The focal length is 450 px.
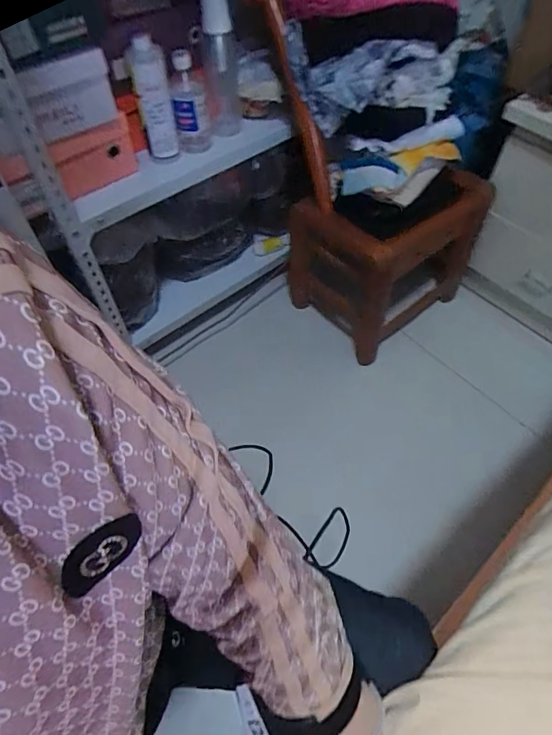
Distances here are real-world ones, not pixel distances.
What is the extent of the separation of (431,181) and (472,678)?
0.882 m

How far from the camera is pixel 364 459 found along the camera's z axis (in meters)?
1.178

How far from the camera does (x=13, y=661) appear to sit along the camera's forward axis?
0.167 meters

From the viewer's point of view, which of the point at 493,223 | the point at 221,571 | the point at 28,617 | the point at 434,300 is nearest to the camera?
the point at 28,617

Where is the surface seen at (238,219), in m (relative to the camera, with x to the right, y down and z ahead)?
(-0.092, -0.368, 1.114)

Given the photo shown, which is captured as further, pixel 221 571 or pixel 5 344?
pixel 221 571

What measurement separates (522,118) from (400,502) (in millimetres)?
894

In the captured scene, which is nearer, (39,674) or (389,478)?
(39,674)

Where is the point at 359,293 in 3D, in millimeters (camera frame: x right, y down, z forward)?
(197, -173, 1053)

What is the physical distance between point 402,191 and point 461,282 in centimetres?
44.3

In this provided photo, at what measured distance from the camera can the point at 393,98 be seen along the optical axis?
82.4cm

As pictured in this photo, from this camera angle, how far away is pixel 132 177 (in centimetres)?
85.5

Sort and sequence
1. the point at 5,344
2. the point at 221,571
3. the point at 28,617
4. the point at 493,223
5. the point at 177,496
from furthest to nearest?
1. the point at 493,223
2. the point at 221,571
3. the point at 177,496
4. the point at 28,617
5. the point at 5,344

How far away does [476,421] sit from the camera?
1.082m

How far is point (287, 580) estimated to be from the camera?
0.965 ft

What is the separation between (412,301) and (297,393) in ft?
1.325

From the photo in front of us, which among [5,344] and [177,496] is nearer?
[5,344]

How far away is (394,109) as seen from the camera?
85.6 centimetres

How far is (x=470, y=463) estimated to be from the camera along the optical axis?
42.81 inches

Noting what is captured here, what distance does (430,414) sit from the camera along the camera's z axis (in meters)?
1.120

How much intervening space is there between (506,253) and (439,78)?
1.478 feet

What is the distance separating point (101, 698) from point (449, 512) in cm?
101.0

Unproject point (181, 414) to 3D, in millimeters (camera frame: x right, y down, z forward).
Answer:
(-50, 25, 239)
